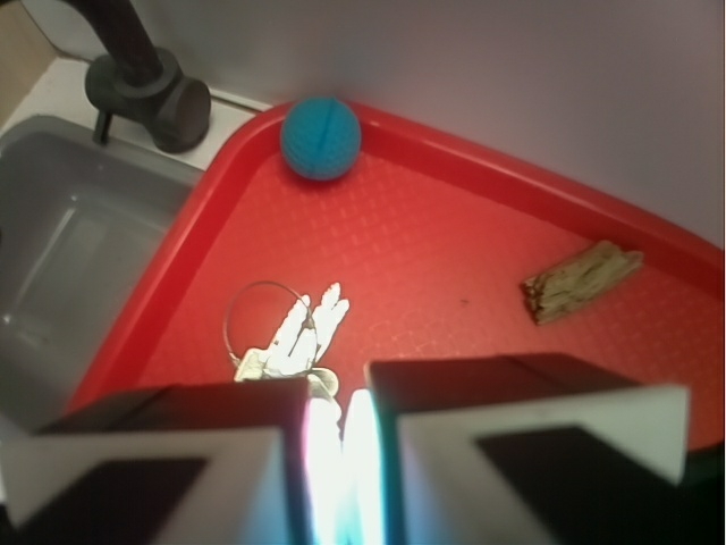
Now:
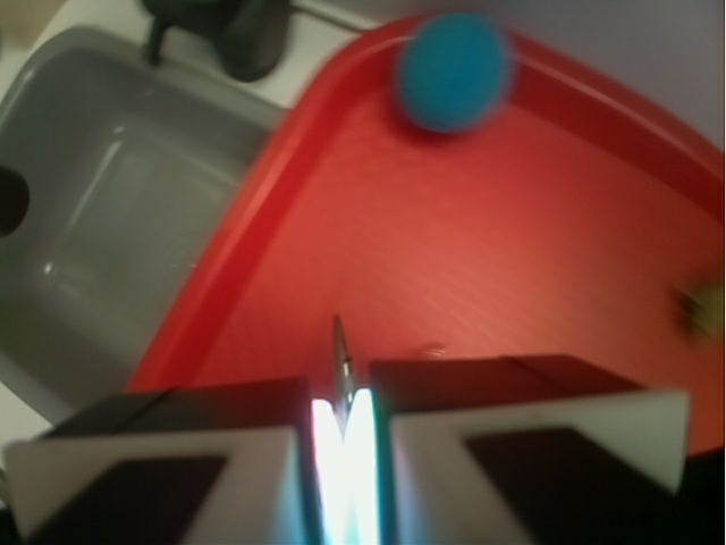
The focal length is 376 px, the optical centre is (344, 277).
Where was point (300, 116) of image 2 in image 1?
[213, 174]
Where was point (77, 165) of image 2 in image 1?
[37, 229]
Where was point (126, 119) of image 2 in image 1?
[80, 189]
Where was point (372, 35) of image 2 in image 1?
[267, 113]
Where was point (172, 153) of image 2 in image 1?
[120, 216]
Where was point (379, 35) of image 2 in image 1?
[271, 114]
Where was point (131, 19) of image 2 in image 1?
[83, 110]
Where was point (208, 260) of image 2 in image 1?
[142, 288]
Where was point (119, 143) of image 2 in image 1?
[74, 209]
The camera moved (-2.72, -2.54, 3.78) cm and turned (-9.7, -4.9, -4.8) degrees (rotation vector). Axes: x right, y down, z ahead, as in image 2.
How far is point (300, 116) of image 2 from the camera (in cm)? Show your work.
Same point in image 1: (213, 174)
Lens distortion: small
Corrected for the turn = (213, 174) rotated by (9.7, 4.9, 4.8) degrees = (253, 95)
Disparity in x = 253 - 300 = -47 px
Pixels from centre = 253 - 344 = -91 px
Depth = (focal length * move right - pixels from centre * move ahead) / disparity = (376 * (-2.72) - (-91) * 3.78) / (-47) = (-1022.72 - (-343.98)) / (-47) = -678.74 / (-47) = 14.4 cm
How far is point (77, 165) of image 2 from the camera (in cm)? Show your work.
Same point in image 1: (37, 229)
Lens distortion: too large to triangulate
Depth ~ 22.4 cm
